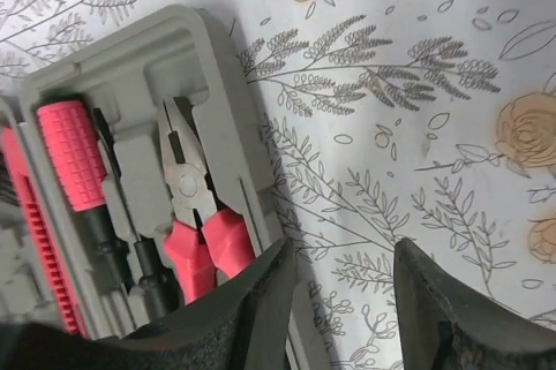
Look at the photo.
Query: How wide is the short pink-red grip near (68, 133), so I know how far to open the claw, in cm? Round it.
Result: 2 centimeters.
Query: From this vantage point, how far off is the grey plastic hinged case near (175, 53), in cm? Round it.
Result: 20 centimeters.
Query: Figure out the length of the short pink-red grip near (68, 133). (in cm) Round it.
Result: 5 centimeters.
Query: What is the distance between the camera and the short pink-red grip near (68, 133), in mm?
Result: 217 millimeters.
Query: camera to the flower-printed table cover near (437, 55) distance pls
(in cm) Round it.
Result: 16 centimeters.
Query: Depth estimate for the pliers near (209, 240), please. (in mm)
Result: 195 millimeters.
